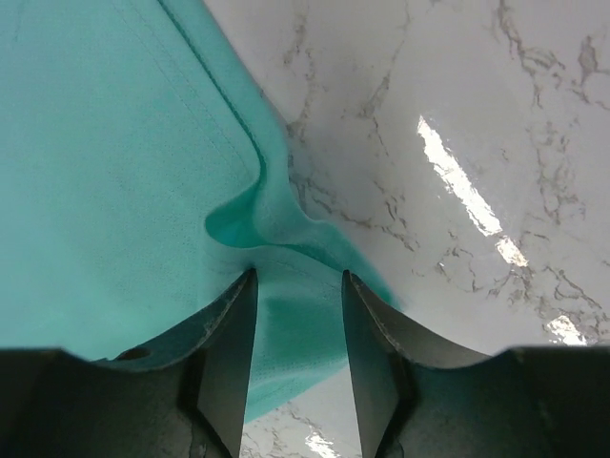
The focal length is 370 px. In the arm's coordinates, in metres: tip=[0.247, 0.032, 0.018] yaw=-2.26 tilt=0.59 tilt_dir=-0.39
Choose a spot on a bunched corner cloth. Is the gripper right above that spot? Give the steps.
Bunched corner cloth: at (287, 230)
Where the gripper would land: (300, 277)
Error right in the image ≈ -0.005 m
Error up in the image ≈ 0.020 m
Image right, in the arm's axes = (cos(yaw), sin(yaw)) = (cos(-2.26), sin(-2.26)) = (-0.636, -0.772)
Image up, in the arm's axes = (-sin(yaw), cos(yaw)) = (0.772, -0.636)
Move = error right × image right + error up × image up = -0.005 × (-0.636, -0.772) + 0.020 × (0.772, -0.636) = (0.019, -0.009) m
New position = tip + move = (0.247, 0.032) + (0.019, -0.009) = (0.266, 0.023) m
Length of the move = √(0.019² + (-0.009)²) = 0.021 m
Lined up (within 0.02 m)? 0.021 ≥ 0.02, so no
